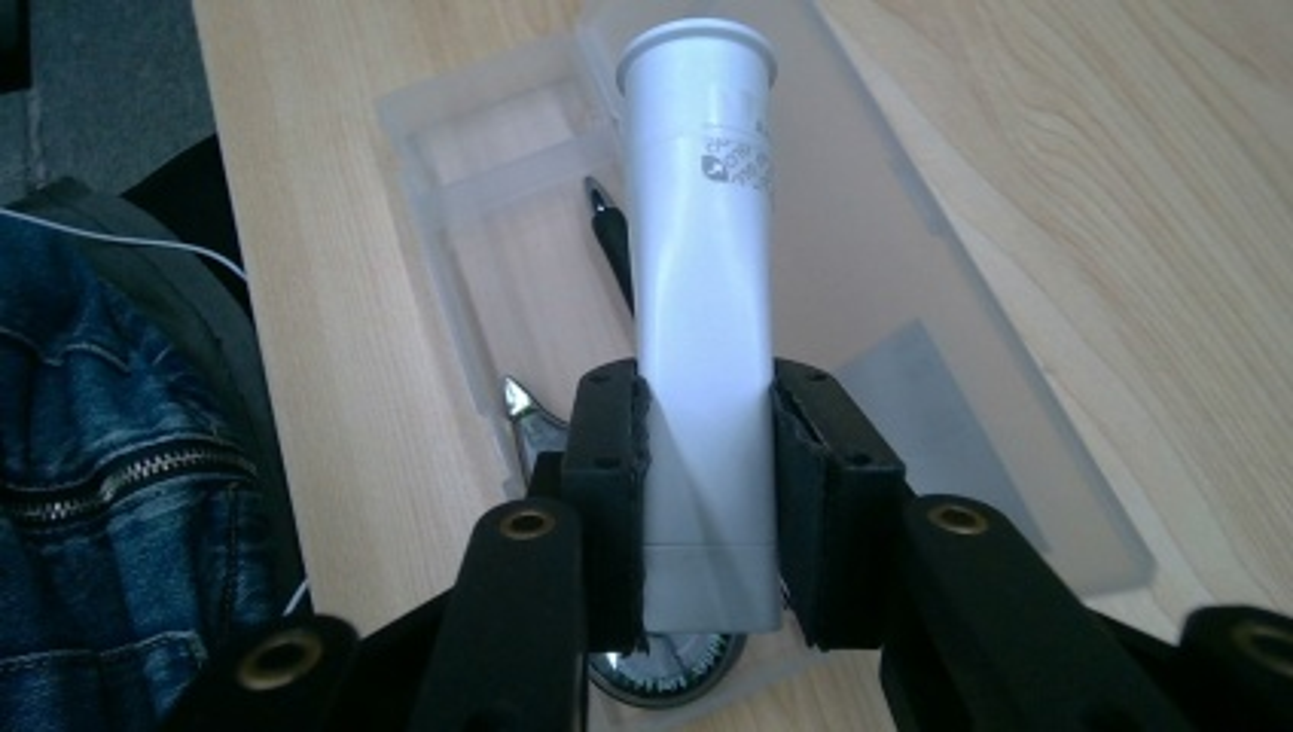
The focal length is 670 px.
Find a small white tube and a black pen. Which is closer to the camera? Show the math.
Small white tube: at (696, 68), depth ≈ 10.1 cm
Black pen: at (608, 218), depth ≈ 21.5 cm
Compare the depths: 10.1 < 21.5
Closer to the camera: small white tube
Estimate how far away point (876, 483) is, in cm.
7.4
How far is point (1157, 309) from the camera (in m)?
0.208
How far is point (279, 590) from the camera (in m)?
0.228
